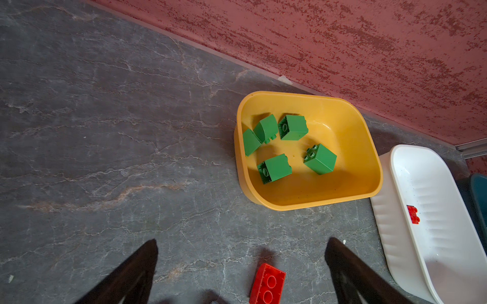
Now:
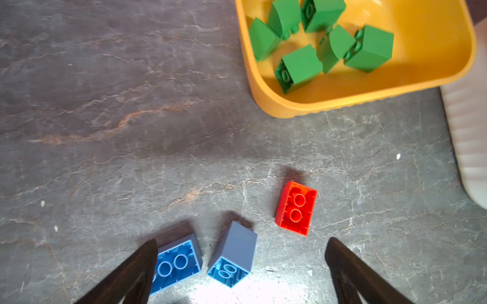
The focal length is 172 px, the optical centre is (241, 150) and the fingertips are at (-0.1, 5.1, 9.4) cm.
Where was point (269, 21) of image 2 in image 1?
[256, 131]
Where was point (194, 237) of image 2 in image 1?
out of view
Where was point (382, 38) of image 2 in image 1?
[329, 156]
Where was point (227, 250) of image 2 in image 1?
out of view
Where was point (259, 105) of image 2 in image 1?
[243, 190]
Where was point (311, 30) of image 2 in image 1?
[285, 139]
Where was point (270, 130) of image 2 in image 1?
[250, 213]
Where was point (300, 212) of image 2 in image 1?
[271, 293]
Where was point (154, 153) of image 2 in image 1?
[147, 227]
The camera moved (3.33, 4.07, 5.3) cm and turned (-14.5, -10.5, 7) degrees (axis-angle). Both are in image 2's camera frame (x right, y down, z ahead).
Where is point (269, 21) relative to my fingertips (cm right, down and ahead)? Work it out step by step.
Same point in image 1: (256, 131)
Lens distortion: small, but non-square pixels can throw off triangulation
Depth: about 21.8 cm
Right of the camera: about 3.5 cm
Down from the camera: about -15.4 cm
Offset = (right, down, depth) - fingertips = (3.5, -15.4, 21.8) - (-0.1, 5.1, 9.4) = (3.6, -20.5, 12.4) cm
Would the fingertips close on that exact spot? no
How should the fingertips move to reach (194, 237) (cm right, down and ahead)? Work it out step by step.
Same point in image 1: out of view, so can't triangulate
Depth: about 18.5 cm
Right of the camera: about -5.1 cm
Down from the camera: about 8.8 cm
Offset = (right, down, depth) - fingertips = (-5.1, 8.8, 18.5) - (-0.1, 5.1, 9.4) = (-5.0, 3.7, 9.1) cm
Would the fingertips close on that exact spot? no
